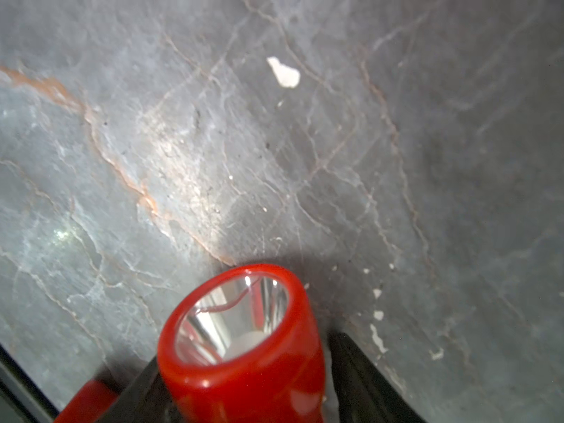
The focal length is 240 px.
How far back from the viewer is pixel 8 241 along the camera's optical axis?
3.80 inches

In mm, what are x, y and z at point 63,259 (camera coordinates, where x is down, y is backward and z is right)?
(20, -97, -99)

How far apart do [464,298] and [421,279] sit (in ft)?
0.055

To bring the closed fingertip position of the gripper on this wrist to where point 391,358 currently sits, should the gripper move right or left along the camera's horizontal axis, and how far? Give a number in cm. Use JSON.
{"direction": "right", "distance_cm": 5.2}

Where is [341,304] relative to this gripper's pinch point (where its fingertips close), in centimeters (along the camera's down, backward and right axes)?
(-1.6, -0.1, 3.1)

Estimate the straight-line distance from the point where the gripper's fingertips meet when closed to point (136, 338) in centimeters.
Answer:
6.2

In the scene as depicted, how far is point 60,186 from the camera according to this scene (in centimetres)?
8.9

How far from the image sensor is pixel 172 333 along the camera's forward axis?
7.3 cm

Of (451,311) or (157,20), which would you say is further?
(451,311)

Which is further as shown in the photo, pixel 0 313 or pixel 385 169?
pixel 0 313

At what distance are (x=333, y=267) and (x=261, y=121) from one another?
56 mm

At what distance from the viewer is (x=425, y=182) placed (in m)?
0.082

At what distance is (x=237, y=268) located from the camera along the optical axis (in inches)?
3.58

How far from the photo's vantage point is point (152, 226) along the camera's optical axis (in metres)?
0.091

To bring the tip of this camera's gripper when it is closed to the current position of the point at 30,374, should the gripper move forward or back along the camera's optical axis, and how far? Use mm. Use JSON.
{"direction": "forward", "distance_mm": 22}

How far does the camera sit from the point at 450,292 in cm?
9.2

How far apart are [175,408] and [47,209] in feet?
0.300

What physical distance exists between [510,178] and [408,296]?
0.048 meters

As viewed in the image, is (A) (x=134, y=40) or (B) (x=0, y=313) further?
(B) (x=0, y=313)

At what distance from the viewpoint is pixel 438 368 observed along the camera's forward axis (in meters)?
0.100

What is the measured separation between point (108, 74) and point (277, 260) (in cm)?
8.7

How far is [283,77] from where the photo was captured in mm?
76

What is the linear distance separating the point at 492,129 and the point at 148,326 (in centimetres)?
14.7

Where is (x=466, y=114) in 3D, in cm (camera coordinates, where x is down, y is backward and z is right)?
(-2.7, -7.7, 5.5)

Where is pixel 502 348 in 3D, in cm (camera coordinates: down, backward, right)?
(4.7, -9.7, 8.1)
